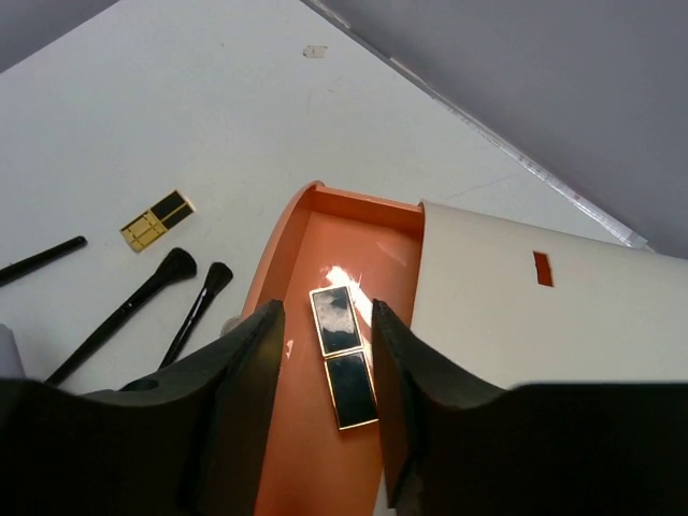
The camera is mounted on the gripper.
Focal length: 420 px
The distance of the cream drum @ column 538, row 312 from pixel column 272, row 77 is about 47.6 centimeters.
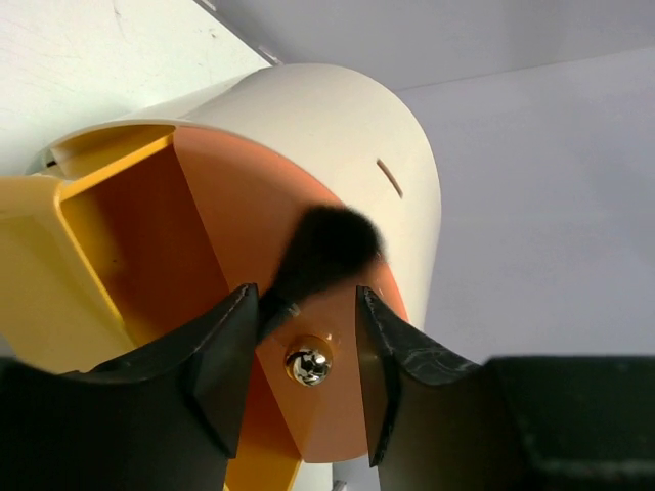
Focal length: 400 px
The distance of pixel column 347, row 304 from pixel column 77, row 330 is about 10.5 centimeters.
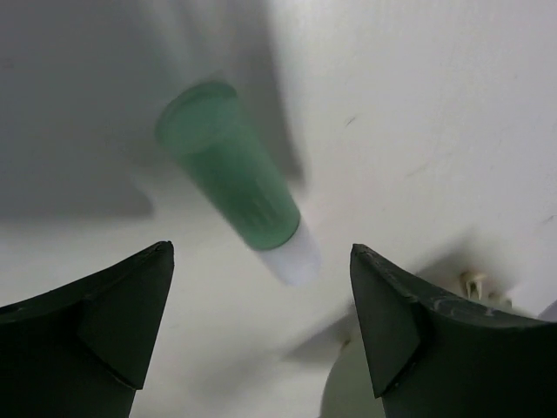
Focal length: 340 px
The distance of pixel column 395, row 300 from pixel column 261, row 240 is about 8.1 centimeters.
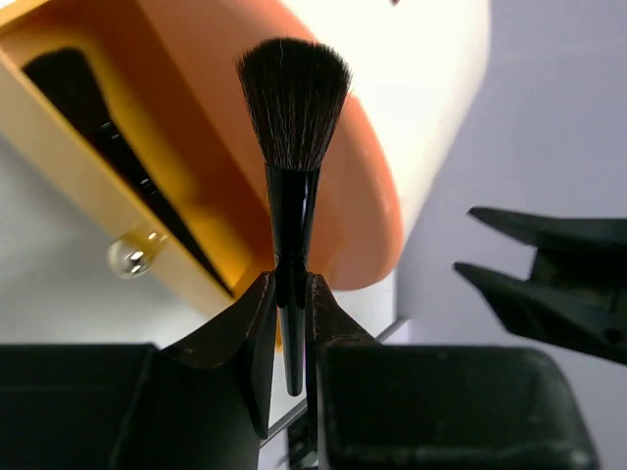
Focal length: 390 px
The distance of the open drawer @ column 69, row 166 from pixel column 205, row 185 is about 11.4 centimeters.
